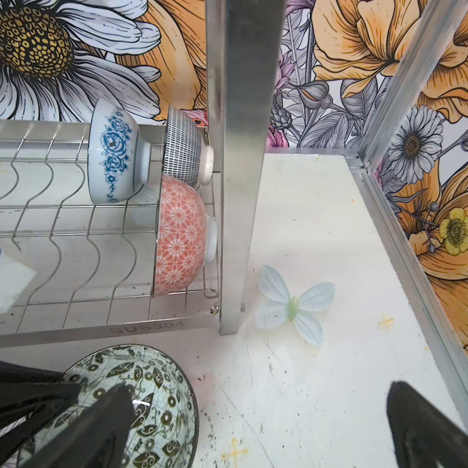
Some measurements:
lateral/vertical alignment correction for the blue floral bowl at [117, 148]
(in centimetres) Tell me briefly. -> That's 15.0 cm left and 5.0 cm up.
how far is the blue floral bowl at [117, 148] in front of gripper along the direction its pointing
(in centimetres) Tell me briefly. -> About 23.8 cm.
